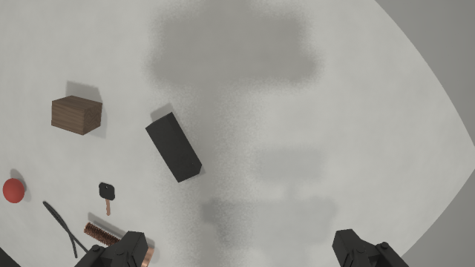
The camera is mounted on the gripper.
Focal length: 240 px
For the jaws to reach the block at (174, 147), they need to travel 0.068 metres to the left, 0.004 metres up and 0.136 metres forward.
For the jaws to reach the block at (76, 114), they need to travel 0.176 metres to the left, 0.047 metres up and 0.118 metres forward.
For the jaws to reach the bolt, they need to travel 0.181 metres to the left, 0.140 metres down and 0.133 metres forward.
